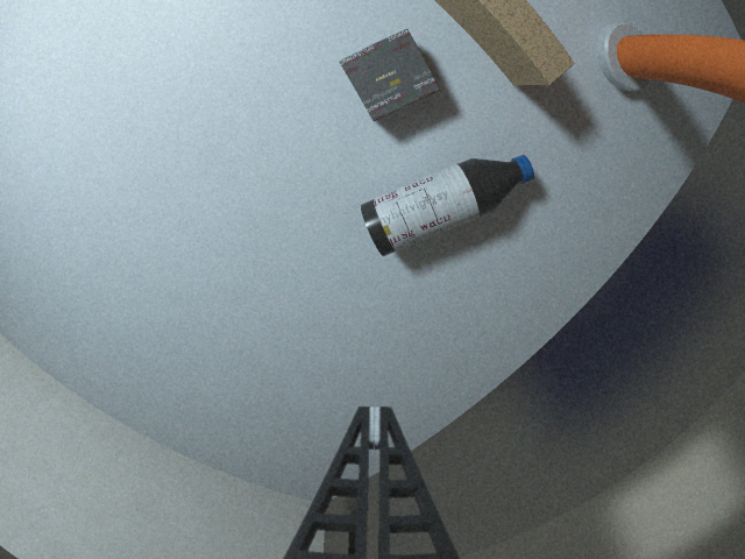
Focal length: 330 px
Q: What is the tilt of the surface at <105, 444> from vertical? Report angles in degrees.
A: 0
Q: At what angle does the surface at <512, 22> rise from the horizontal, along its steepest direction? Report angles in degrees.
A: 0
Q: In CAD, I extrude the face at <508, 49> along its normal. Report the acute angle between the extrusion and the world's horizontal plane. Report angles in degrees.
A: 0
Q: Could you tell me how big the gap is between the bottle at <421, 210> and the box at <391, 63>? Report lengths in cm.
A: 7.5
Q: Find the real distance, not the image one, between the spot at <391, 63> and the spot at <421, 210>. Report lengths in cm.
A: 14.6
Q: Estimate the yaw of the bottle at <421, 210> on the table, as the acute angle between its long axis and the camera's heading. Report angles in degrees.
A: 67
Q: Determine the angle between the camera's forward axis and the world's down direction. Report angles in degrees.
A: 31
